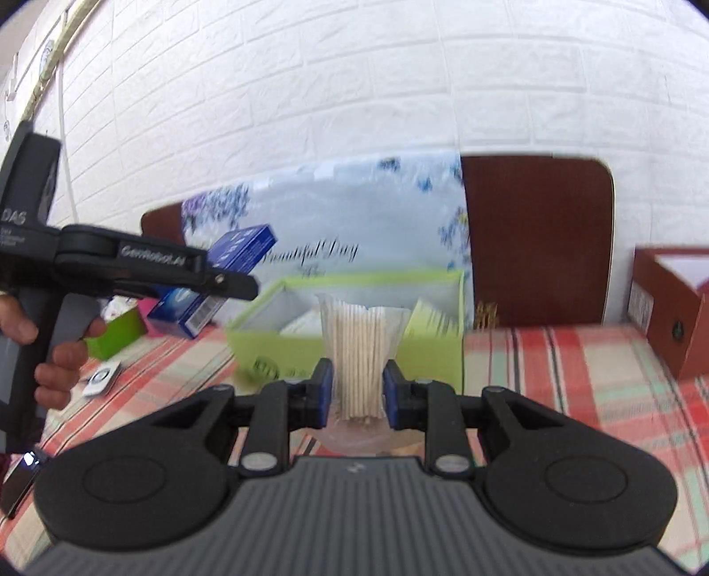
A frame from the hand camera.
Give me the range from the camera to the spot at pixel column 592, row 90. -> Close to 29.6 cm.
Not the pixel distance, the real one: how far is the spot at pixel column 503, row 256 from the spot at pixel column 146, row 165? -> It's about 69.5 cm.
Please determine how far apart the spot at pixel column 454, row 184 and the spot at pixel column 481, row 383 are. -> Around 24.7 cm.
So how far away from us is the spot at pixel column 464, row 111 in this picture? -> 37.2 cm from the camera.
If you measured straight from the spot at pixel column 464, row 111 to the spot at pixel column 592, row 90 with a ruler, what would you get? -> Somewhere around 19.5 cm.
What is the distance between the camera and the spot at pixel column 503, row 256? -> It's roughly 41.1 cm from the lens.
